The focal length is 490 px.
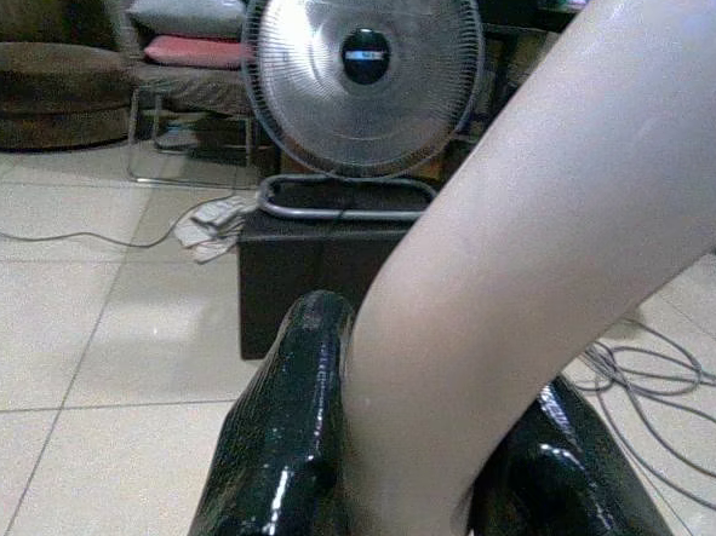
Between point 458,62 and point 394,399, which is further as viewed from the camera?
point 458,62

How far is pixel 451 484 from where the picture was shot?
64 mm

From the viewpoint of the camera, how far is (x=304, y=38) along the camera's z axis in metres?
0.850

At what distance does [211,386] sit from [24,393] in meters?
0.331

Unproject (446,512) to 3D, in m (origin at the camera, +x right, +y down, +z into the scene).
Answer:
(0.012, 0.034, 0.067)

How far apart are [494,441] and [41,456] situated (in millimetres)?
939

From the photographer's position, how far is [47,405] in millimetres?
856

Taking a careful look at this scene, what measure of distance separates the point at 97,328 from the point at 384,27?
84.0 cm

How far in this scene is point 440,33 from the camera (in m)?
0.868

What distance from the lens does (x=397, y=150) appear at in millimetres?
920

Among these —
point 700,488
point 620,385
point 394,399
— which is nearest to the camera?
point 394,399

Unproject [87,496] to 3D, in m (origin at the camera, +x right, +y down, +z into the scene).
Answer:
(-0.414, 0.351, 0.733)

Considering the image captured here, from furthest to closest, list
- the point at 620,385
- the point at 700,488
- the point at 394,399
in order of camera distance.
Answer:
the point at 620,385 → the point at 700,488 → the point at 394,399

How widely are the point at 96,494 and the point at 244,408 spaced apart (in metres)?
0.846

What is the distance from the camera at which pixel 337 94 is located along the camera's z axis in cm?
87.0

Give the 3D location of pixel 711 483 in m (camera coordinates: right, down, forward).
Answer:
(0.623, 0.380, 0.857)

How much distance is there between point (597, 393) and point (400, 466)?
109.4 centimetres

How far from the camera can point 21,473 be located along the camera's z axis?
752 millimetres

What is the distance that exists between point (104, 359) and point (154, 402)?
0.162 m

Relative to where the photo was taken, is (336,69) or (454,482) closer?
(454,482)

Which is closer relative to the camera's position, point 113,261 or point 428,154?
point 428,154

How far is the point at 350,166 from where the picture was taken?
93.5cm

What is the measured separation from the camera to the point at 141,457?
2.600ft
